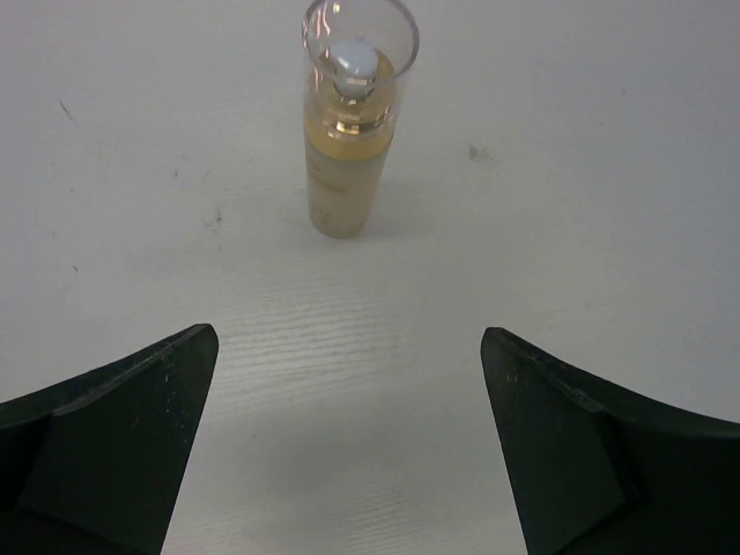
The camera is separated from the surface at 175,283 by 29.2 cm.
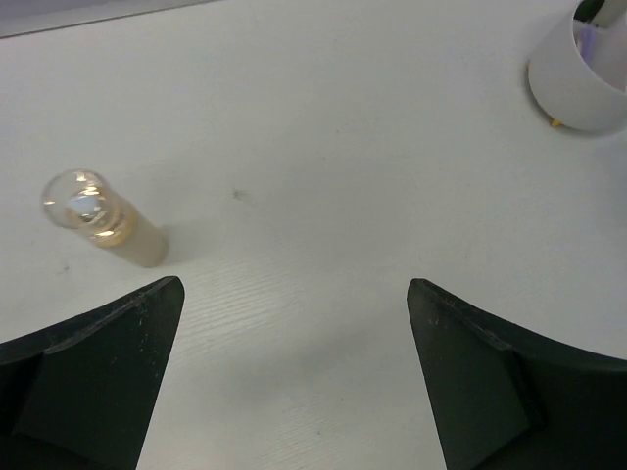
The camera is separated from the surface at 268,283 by 41.0 cm.
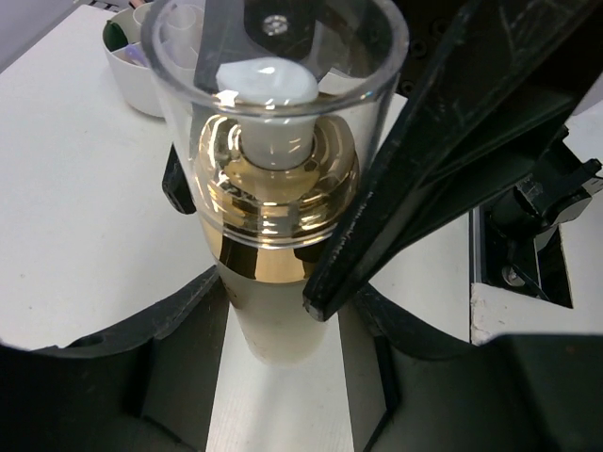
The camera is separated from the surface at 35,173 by 44.4 cm.
